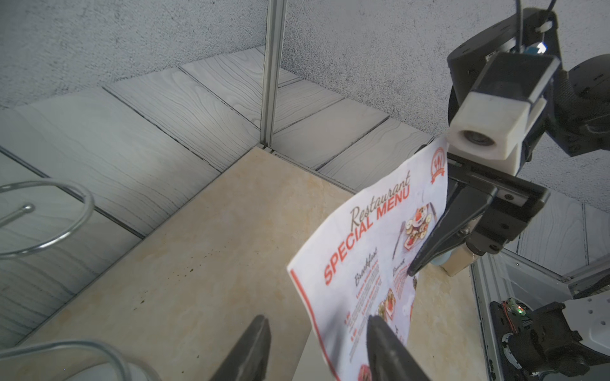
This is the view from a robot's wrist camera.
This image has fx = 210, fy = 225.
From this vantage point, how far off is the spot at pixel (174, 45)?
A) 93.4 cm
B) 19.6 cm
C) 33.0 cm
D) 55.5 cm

C

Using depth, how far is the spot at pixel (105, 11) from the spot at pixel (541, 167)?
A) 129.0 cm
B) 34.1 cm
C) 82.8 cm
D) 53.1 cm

C

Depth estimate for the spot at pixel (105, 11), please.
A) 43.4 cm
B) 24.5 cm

B

